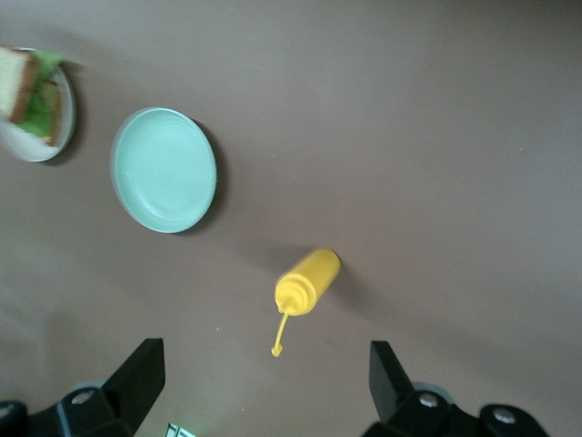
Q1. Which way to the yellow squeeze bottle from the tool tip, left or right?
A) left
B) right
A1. B

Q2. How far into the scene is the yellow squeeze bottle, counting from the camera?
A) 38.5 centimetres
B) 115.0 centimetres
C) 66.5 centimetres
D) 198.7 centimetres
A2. A

